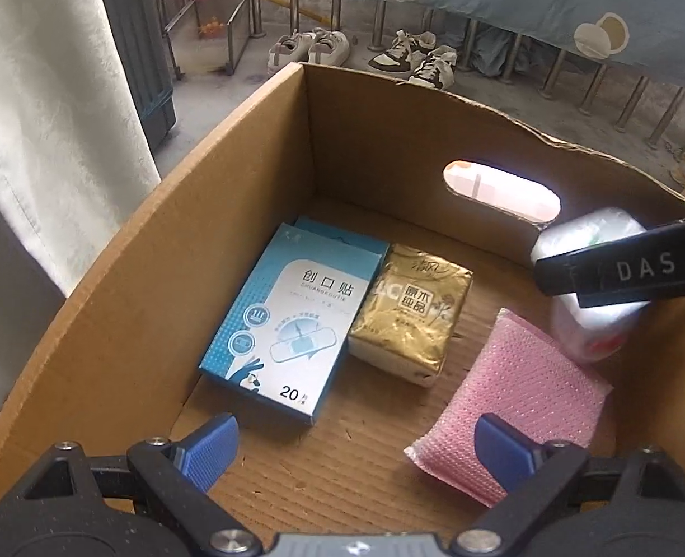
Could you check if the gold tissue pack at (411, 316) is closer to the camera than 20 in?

yes

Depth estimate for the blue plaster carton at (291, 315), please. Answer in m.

0.236 m

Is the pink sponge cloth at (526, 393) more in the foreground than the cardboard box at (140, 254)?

no

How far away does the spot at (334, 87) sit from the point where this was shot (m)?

0.244 m

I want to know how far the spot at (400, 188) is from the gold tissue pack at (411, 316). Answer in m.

0.099 m

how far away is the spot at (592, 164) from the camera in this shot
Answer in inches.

8.3 in

